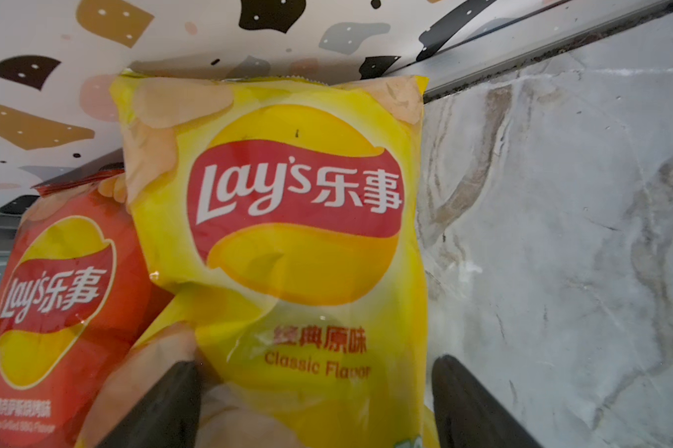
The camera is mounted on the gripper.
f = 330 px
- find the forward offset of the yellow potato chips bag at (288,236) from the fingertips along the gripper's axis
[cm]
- 2.3 cm in the pointing direction.
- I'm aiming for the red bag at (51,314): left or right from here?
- Left, judging by the image.
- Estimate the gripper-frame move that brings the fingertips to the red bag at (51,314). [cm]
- You'd move 12.8 cm left, 3.8 cm down and 5.4 cm forward.
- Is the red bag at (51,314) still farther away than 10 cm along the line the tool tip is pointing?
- No
